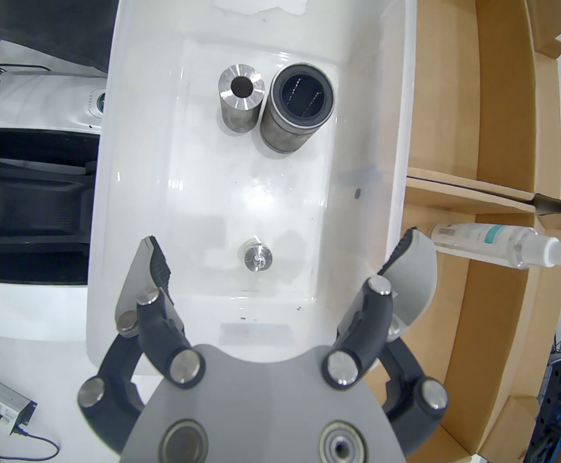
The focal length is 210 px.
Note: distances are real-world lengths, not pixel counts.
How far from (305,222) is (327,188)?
0.150 ft

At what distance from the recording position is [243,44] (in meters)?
0.213

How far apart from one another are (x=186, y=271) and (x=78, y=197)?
0.452 meters

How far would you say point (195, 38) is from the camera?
206 mm

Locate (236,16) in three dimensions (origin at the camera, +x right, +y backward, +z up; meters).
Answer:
(-0.034, -0.183, 0.191)

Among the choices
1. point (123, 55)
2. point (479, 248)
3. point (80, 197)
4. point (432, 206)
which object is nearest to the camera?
point (123, 55)

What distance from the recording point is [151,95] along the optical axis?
0.590ft

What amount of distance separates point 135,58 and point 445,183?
0.269 m

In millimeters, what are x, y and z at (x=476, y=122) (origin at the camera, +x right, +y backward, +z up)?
(280, -264, 138)

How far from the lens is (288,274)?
9.45 inches

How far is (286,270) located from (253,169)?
119mm

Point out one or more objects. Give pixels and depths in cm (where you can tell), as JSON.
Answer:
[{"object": "small stud", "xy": [256, 258]}, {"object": "steel sleeve", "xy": [242, 102], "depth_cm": 17.0}, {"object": "clear tray", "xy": [397, 130]}]

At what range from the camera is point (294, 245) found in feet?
0.782

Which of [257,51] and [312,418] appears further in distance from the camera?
[257,51]

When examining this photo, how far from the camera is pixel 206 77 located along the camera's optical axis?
8.37 inches

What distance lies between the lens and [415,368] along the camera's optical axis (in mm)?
75

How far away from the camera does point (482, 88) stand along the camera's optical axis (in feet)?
0.855

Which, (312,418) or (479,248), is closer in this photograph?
(312,418)
